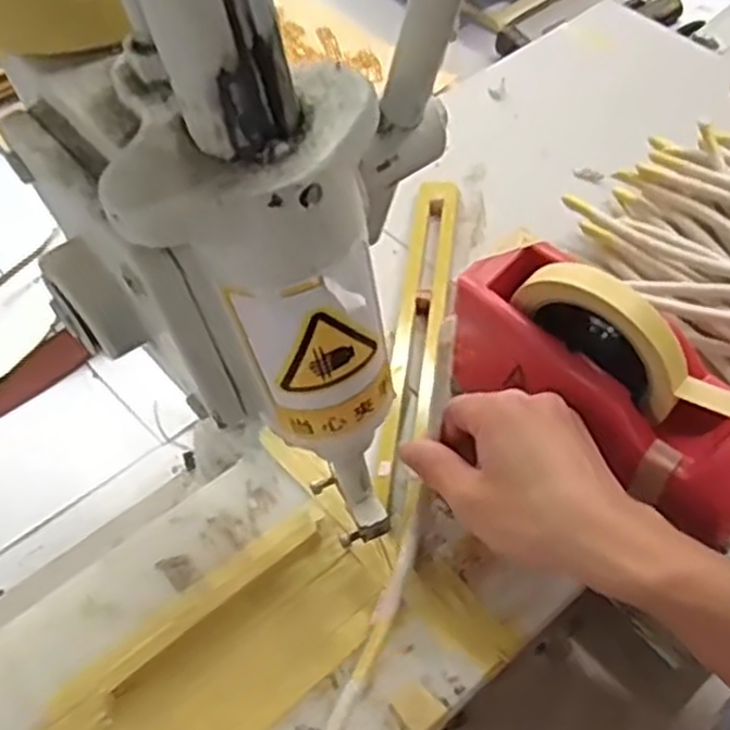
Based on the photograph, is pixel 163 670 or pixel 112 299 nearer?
pixel 112 299

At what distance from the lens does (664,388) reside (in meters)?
0.388

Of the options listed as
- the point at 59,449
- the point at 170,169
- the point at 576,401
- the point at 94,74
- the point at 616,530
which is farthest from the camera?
the point at 59,449

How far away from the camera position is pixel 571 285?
0.398 metres

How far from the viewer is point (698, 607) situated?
34.4 cm

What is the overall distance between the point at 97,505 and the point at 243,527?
0.150 metres

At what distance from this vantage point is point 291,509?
0.473 metres

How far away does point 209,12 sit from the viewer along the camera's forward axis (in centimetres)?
20.9

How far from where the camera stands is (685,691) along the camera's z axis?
43.0cm

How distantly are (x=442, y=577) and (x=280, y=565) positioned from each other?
0.090 m

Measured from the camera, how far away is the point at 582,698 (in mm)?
435

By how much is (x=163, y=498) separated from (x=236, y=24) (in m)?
0.403

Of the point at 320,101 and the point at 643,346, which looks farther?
the point at 643,346

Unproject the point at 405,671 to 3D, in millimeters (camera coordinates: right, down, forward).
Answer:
(22, 162, 406)

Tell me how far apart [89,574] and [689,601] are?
32.9 centimetres

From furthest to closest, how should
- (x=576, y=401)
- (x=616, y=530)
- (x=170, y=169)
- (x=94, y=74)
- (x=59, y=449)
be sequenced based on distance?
(x=59, y=449)
(x=576, y=401)
(x=616, y=530)
(x=94, y=74)
(x=170, y=169)

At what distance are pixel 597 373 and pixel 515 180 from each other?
26.5cm

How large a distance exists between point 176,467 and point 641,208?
37.8 centimetres

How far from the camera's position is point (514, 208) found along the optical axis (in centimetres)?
60.3

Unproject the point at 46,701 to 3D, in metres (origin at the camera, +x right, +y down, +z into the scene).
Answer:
(-0.160, 0.175, 0.429)

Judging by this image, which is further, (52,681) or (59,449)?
(59,449)

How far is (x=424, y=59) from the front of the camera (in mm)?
298

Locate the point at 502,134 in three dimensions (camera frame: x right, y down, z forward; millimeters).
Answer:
(117, -188, 665)
